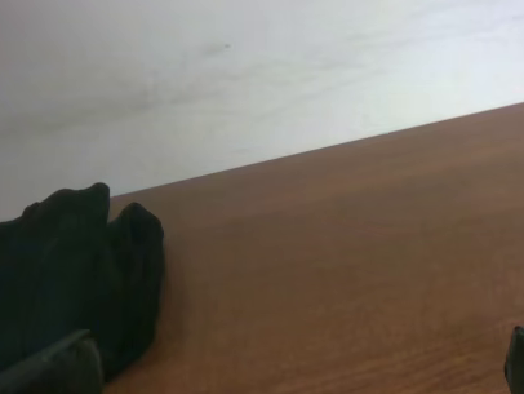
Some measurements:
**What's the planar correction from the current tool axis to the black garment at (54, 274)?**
Left 195 millimetres, down 120 millimetres

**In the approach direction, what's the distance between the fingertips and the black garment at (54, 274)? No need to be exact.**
Approx. 193 millimetres

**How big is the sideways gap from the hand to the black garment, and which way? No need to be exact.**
Left 195 millimetres

